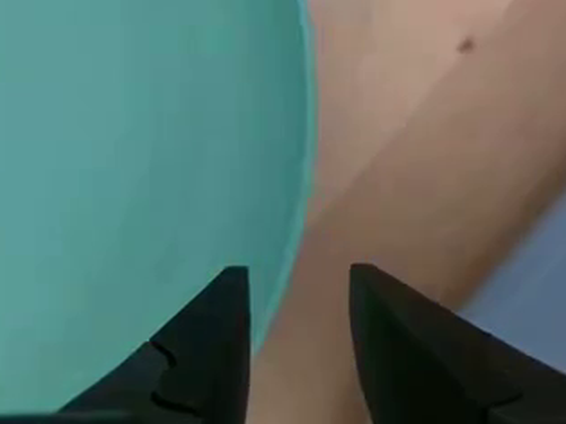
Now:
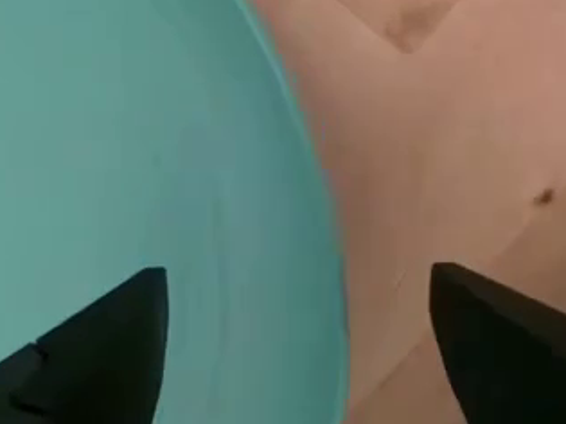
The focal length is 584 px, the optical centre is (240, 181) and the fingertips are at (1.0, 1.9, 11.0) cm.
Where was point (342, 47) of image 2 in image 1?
out of view
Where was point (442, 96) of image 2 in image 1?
out of view
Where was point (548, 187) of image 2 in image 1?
[469, 35]
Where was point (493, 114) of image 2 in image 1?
out of view
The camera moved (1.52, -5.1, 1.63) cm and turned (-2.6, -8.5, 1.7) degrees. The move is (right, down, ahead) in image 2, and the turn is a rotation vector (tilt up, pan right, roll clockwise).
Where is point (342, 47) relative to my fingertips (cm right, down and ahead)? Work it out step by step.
In image 1: out of view, so can't triangulate
Depth: about 13.7 cm
Right of the camera = (x - centre x) * depth / focal length = (342 - 240) * 13.7 / 584 = 2.4 cm
Down from the camera = (y - centre y) * depth / focal length = (47 - 181) * 13.7 / 584 = -3.1 cm
From the fingertips = (right, down, depth) - fingertips = (2.4, -3.1, 13.7) - (1.0, 1.9, 11.0) = (1.4, -5.0, 2.7) cm
Between the fingers? no
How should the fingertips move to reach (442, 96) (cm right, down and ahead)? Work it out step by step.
In image 1: out of view, so can't triangulate
Depth: about 13.4 cm
Right of the camera = (x - centre x) * depth / focal length = (442 - 240) * 13.4 / 584 = 4.6 cm
Down from the camera = (y - centre y) * depth / focal length = (96 - 181) * 13.4 / 584 = -2.0 cm
From the fingertips = (right, down, depth) - fingertips = (4.6, -2.0, 13.4) - (1.0, 1.9, 11.0) = (3.6, -3.9, 2.4) cm
Between the fingers? no
